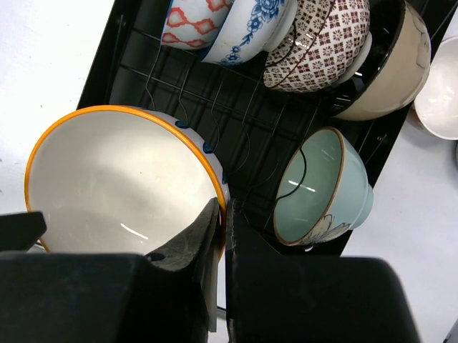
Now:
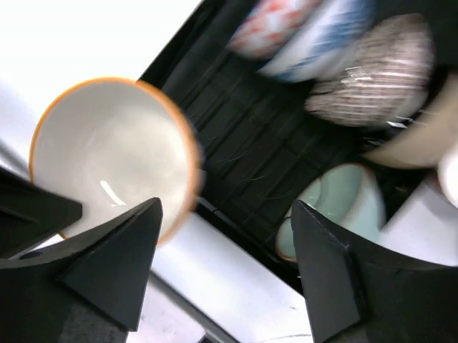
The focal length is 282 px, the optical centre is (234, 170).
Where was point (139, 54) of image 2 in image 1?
[74, 76]
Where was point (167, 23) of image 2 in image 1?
[93, 33]
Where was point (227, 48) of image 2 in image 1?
[163, 44]
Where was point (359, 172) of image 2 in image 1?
[336, 136]
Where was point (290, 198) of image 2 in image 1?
[276, 177]
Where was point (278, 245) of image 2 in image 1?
[276, 230]
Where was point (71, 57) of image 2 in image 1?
[2, 100]
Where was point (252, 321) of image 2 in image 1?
hidden
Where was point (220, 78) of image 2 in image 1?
[167, 77]
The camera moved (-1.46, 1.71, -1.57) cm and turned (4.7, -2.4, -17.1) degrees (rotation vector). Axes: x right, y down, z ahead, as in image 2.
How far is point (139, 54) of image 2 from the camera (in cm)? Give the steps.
Match in image 1: (74, 76)
Lens distortion: small
Corrected for the turn = (74, 76) rotated by (-4.7, 2.4, 17.1) degrees = (123, 64)
Parallax in x = 123 - 139 = -16 px
Pixels from centre = 123 - 234 = -111 px
Depth = (focal length · move right - pixels from centre · move ahead) / parallax = (282 · (-1.46) - (-111) · (-1.57)) / (-16) = (-411.72 - 174.27) / (-16) = -585.99 / (-16) = 36.6 cm
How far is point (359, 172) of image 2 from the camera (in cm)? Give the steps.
Match in image 1: (336, 136)
Lens distortion: small
Corrected for the turn = (336, 136) rotated by (-4.7, 2.4, 17.1) degrees = (351, 192)
Parallax in y = 192 - 172 = 20 px
Pixels from centre = 192 - 170 = 22 px
Depth = (focal length · move down - pixels from centre · move ahead) / parallax = (282 · 1.71 - 22 · (-1.57)) / 20 = (482.22 - (-34.54)) / 20 = 516.76 / 20 = 25.8 cm
